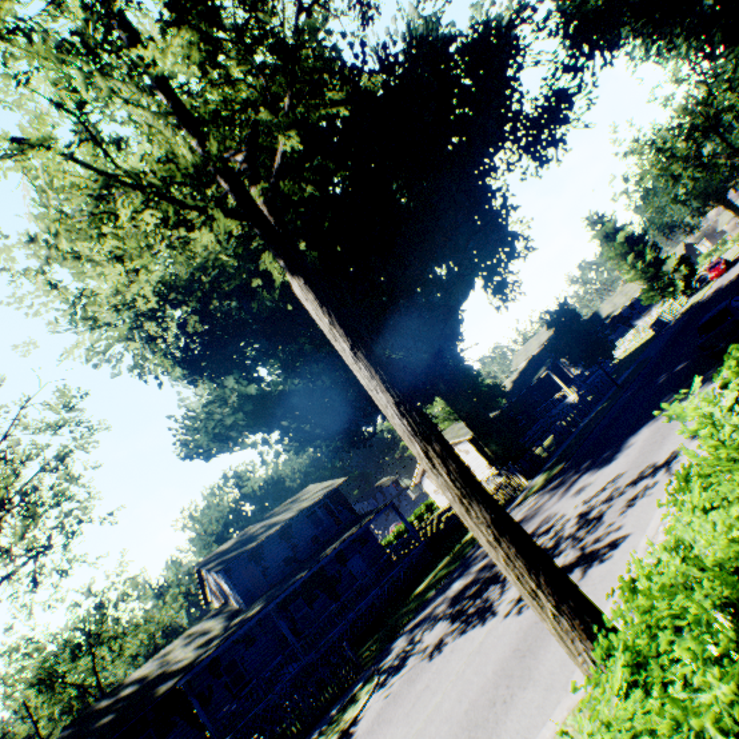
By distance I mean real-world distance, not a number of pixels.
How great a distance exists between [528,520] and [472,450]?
22213 mm

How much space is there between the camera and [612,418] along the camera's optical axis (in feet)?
79.3

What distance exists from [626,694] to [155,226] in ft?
33.1

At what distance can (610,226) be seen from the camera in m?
53.9

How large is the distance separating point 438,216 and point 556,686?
26.9 m

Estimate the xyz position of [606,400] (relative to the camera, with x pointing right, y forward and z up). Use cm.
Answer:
(1684, 3062, -225)

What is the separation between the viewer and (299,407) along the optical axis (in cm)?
2262

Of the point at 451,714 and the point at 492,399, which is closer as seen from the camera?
the point at 451,714

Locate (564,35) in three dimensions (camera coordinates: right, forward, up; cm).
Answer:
(1061, 2374, 1817)

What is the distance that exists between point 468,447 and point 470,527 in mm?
34385

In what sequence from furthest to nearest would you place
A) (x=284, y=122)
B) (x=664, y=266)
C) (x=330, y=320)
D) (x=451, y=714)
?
(x=664, y=266) > (x=451, y=714) > (x=330, y=320) > (x=284, y=122)

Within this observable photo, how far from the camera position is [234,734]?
19.2m

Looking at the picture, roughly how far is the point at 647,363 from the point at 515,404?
49.8 feet

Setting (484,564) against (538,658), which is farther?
(484,564)

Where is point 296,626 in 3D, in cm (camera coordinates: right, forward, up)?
(-471, 2712, -1655)

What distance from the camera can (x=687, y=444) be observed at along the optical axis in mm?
12541

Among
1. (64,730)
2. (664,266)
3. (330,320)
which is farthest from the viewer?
(664,266)

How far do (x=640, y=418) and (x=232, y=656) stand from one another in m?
25.9

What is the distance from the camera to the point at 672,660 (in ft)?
11.8

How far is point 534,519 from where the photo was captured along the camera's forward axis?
17.8 meters

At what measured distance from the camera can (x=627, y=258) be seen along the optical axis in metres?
52.5

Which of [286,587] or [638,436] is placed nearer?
[638,436]

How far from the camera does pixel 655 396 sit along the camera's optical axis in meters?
20.9
